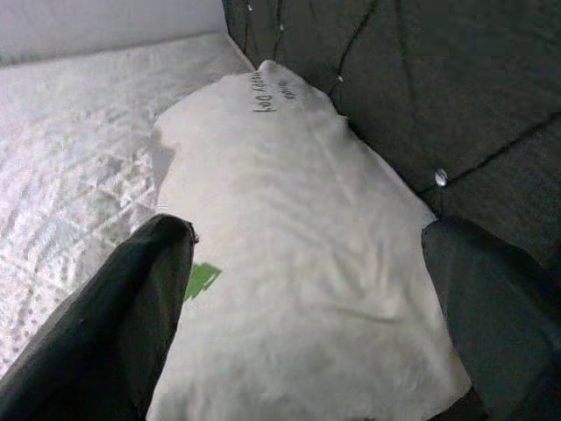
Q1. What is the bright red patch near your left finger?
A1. That patch is green, not red.

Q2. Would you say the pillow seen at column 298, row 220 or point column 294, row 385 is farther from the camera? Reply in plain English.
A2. The farther one is the pillow seen at column 298, row 220.

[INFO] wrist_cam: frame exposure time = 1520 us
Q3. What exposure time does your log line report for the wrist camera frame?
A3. The log line reports an exposure time of 1520 us.

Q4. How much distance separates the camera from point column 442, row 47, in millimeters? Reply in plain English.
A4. It's about 327 millimetres away.

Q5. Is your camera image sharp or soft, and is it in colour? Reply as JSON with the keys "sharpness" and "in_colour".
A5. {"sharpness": "soft", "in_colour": true}

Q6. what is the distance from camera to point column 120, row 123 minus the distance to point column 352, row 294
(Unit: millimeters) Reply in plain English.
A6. 548 millimetres more distance.

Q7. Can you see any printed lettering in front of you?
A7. Yes, there is some small dark lettering printed on the fabric.

